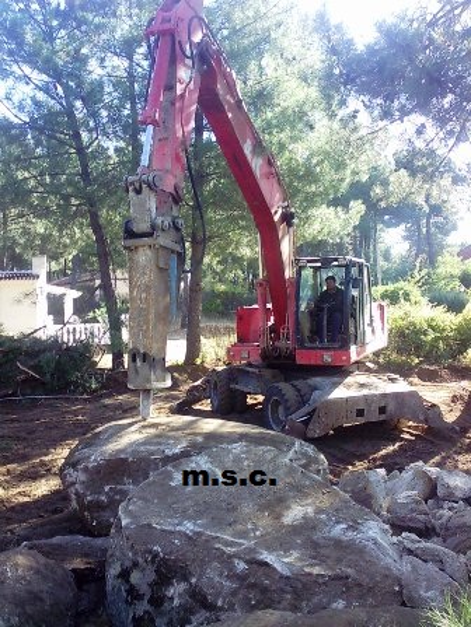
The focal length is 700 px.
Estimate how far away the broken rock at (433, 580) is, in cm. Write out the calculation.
Endpoints: (401, 586), (459, 586)
Real size ≈ 28.5 cm
Apparent size = 459 − 401 = 58 px
Depth = focal length × real size / apparent size = 700 × 28.5 / 58 = 344.0 cm
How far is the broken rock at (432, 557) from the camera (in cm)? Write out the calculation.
Endpoints: (397, 537), (468, 581)
Real size ≈ 46.8 cm
Apparent size = √((468 − 397)² + (581 − 537)²) = 84 px
Depth = focal length × real size / apparent size = 700 × 46.8 / 84 = 390.0 cm
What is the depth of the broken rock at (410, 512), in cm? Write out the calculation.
Endpoints: (387, 513), (430, 513)
Real size ≈ 30.6 cm
Apparent size = 430 − 387 = 43 px
Depth = focal length × real size / apparent size = 700 × 30.6 / 43 = 498.1 cm
